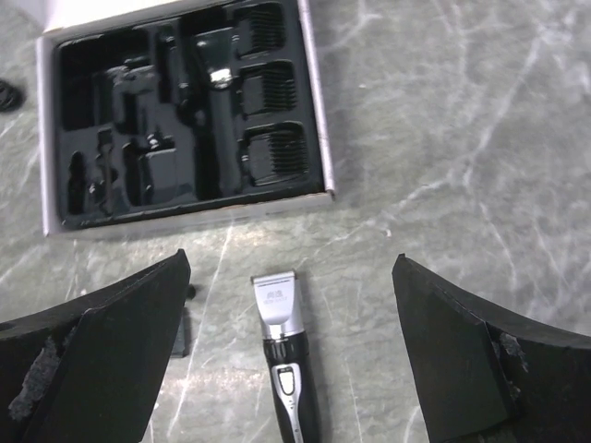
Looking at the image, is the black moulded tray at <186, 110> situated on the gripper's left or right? left
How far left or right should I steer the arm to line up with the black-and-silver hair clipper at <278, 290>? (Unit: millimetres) 17 mm to the left
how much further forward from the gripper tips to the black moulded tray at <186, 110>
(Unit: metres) around 0.216 m
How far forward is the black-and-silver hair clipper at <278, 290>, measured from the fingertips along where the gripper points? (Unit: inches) around 3.2 in
